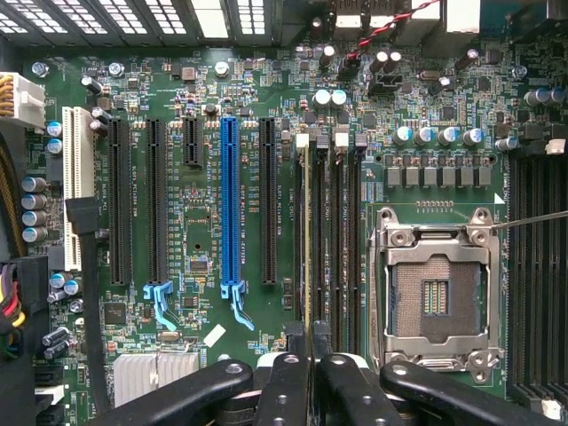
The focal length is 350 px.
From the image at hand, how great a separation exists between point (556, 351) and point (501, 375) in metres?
0.035

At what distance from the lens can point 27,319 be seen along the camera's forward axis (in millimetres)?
175

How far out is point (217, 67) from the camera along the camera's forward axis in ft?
0.638

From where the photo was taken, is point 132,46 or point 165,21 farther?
point 132,46

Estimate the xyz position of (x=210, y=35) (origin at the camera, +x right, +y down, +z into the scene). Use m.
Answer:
(-0.038, -0.097, 0.185)

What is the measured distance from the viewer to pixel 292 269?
19.9 cm

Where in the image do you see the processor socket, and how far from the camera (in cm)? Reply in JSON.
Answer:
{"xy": [435, 293], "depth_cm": 19.9}

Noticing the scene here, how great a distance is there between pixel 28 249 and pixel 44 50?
0.366 feet

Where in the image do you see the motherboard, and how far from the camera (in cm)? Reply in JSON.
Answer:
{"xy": [177, 90], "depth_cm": 19.5}

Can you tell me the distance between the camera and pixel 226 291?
18.5 centimetres

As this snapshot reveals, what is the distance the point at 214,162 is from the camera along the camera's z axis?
197 millimetres

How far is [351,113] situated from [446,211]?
0.079 m

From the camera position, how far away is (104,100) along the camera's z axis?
0.634 ft

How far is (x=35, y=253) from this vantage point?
0.635ft

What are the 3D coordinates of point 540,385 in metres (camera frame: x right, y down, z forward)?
(0.148, 0.097, 0.199)

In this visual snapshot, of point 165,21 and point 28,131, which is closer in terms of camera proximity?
point 165,21

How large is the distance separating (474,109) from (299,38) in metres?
0.108

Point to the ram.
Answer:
[307,231]

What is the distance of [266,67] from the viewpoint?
0.644 feet

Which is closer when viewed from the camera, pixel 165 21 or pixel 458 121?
pixel 165 21
